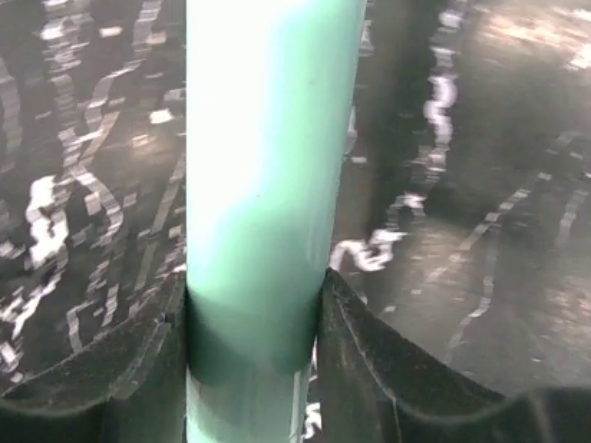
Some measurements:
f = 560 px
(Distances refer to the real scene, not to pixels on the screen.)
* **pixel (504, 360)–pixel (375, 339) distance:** 16.1 cm
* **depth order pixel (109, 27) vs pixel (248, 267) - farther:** pixel (109, 27)
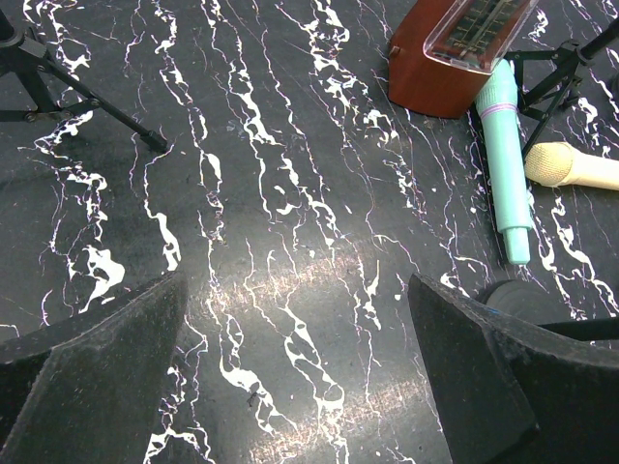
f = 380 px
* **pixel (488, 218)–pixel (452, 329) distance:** 34.1 cm
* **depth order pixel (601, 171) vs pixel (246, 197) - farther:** pixel (601, 171)
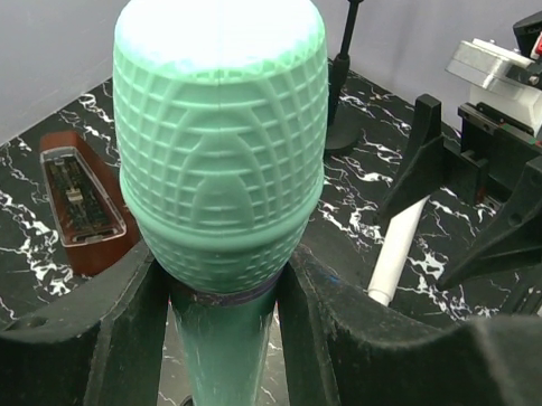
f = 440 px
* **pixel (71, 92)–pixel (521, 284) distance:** 74.4 cm
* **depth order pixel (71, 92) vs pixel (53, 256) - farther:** pixel (71, 92)
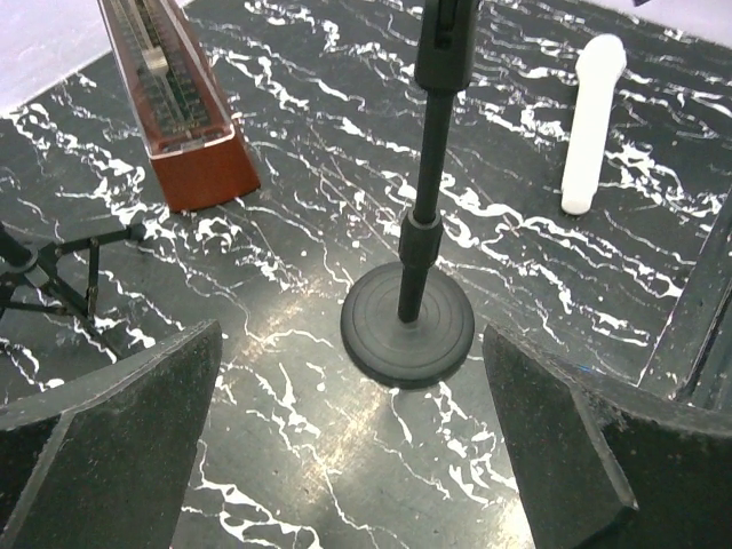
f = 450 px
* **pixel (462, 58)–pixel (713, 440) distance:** 14.6 cm
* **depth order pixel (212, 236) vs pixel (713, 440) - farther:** pixel (212, 236)
